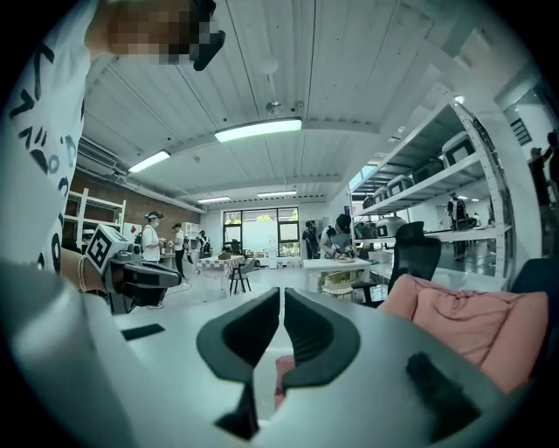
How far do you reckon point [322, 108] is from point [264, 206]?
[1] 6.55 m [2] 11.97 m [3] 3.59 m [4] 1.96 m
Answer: 3
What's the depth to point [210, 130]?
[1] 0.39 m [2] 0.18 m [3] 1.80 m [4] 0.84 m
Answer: 3
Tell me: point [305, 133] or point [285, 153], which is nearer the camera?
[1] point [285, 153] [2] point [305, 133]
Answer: 2
